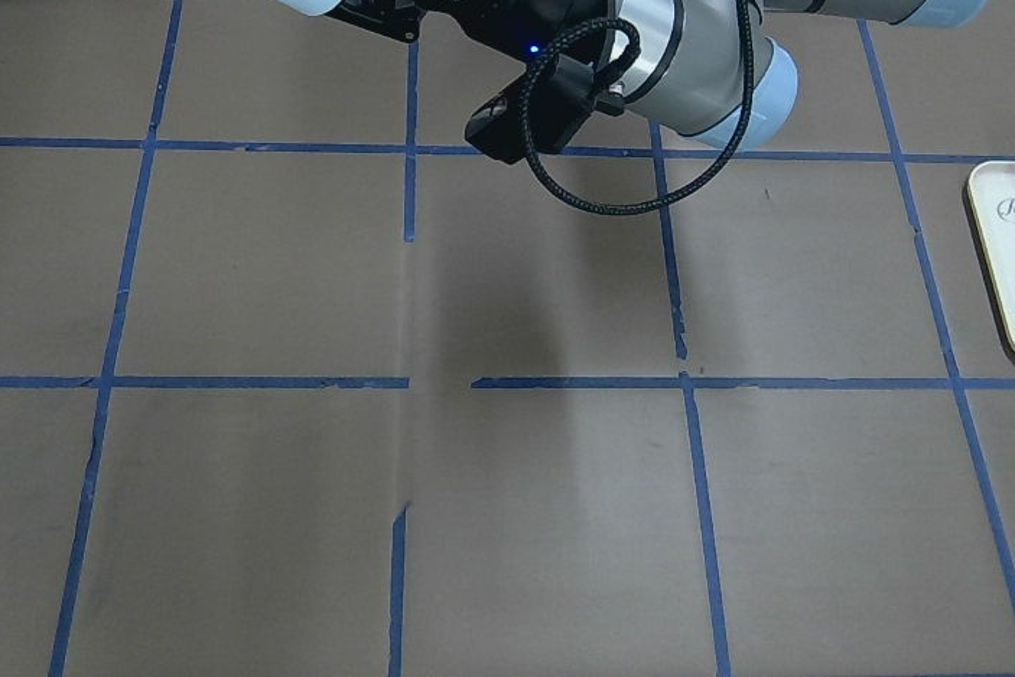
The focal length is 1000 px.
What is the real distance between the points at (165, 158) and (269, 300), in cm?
18.6
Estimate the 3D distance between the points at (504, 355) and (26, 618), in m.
0.419
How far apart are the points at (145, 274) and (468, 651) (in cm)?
42.8
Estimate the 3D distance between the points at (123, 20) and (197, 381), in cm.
41.7
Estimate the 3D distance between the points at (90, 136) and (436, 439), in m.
0.446
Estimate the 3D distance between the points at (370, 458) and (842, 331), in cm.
43.2
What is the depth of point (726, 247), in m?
0.937
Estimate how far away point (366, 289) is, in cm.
89.7
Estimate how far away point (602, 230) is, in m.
0.939
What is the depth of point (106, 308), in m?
0.872
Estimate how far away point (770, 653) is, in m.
0.756
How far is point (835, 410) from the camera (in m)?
0.857
